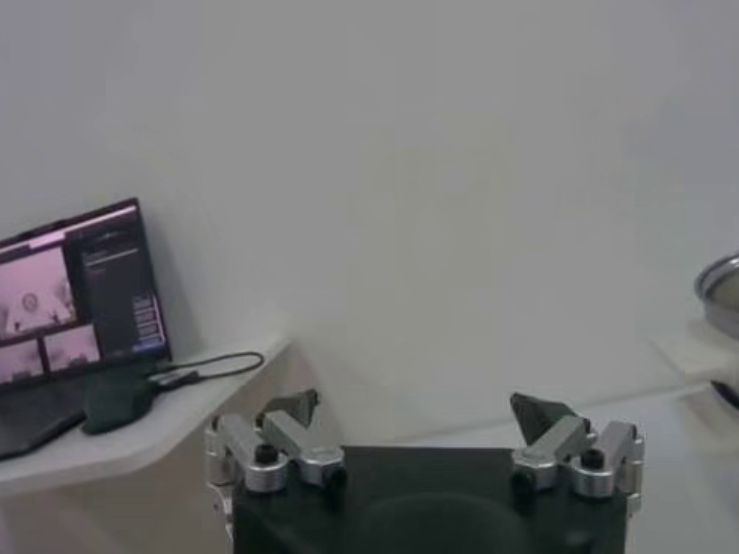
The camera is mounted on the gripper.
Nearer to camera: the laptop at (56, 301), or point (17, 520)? The laptop at (56, 301), I think.
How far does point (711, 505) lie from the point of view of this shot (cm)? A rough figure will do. Somewhere near 44 centimeters.
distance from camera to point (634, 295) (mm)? Its depth is about 641 millimeters.
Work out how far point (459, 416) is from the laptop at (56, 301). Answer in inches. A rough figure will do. approx 26 inches
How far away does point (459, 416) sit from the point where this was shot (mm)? I'd say 723 millimeters.
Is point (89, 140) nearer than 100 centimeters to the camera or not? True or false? True.
